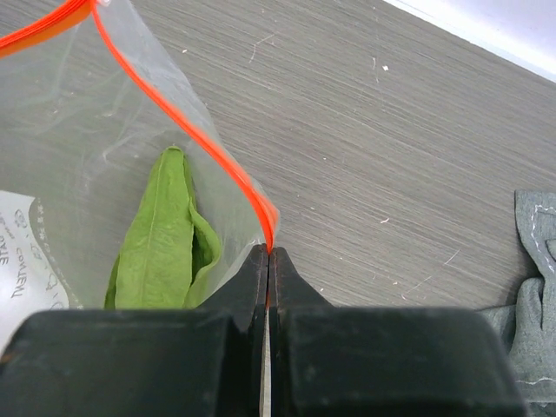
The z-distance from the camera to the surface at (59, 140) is 14 inches.
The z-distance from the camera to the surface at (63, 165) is 14 inches.
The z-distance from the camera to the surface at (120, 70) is 15 inches.
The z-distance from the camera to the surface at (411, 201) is 16 inches.
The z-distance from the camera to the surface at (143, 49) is 16 inches.
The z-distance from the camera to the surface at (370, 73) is 18 inches.
